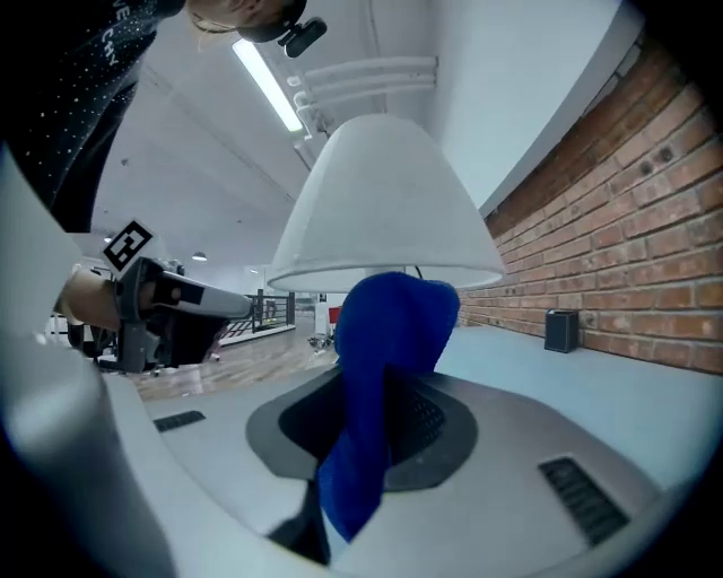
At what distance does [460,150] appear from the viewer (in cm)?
90.1

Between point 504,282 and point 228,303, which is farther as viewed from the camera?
point 504,282

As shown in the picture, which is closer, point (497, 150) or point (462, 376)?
point (462, 376)

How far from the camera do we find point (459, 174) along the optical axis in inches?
39.37

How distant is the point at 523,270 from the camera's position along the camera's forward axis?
650 millimetres

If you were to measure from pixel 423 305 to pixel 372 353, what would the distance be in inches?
1.65

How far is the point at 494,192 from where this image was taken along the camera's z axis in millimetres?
651

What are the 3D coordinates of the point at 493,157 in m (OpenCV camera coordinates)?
(0.605, -0.593, 0.581)

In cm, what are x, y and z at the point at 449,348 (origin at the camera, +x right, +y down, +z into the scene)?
(32.5, 25.2, 59.7)

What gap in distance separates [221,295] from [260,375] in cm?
237.9

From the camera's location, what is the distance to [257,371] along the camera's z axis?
192.1 cm

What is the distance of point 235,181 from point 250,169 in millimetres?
524

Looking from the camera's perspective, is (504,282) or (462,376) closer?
(462,376)

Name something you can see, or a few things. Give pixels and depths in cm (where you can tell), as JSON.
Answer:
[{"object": "blue cloth", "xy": [379, 373], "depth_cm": 9.0}, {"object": "shade", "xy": [385, 208]}]

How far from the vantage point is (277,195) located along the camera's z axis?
354.9 cm

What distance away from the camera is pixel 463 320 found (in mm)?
1433

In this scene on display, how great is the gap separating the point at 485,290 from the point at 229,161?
4176mm

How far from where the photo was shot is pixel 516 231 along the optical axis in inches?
26.58
